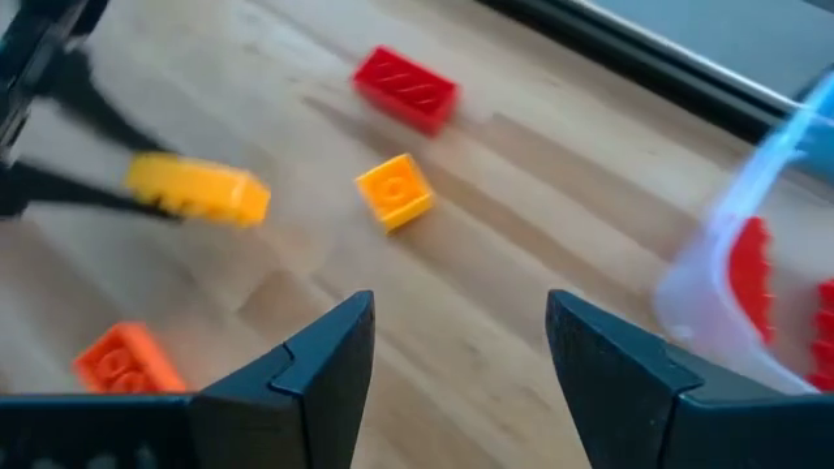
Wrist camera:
### If the picture were rotated 90 degrees clockwise, would the yellow block at (203,189) appear below or above the small orange block at (392,184)?
Above

### Were the photo printed and hung upside down on a wall, which of the small orange block at (392,184) or the red block at (407,90) would be seen nearer the floor?
The red block

### If the yellow block at (203,189) were pushed directly away from the small orange block at (392,184), would it move to the right or left in the image?
Left

